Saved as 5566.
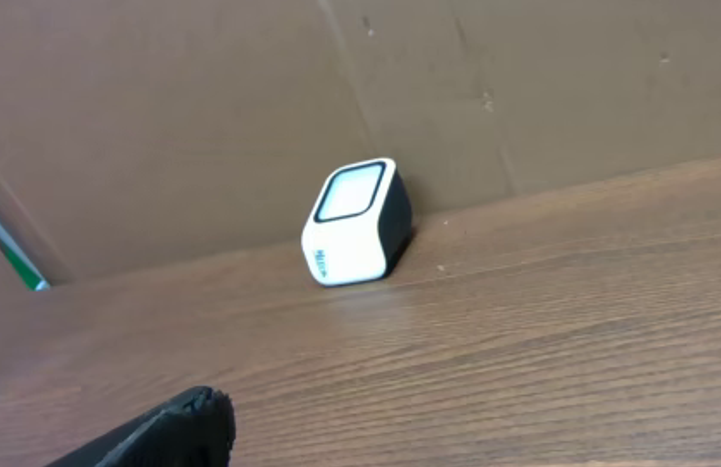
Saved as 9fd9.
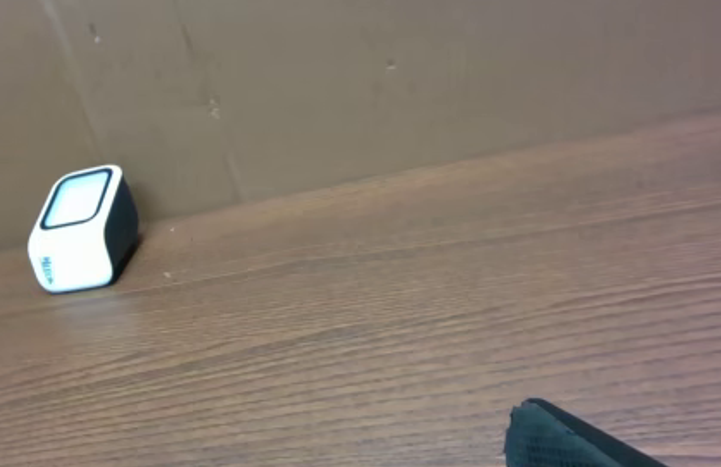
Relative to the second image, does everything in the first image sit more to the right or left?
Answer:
right
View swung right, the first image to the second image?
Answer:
yes
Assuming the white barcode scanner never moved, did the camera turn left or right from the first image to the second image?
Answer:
right
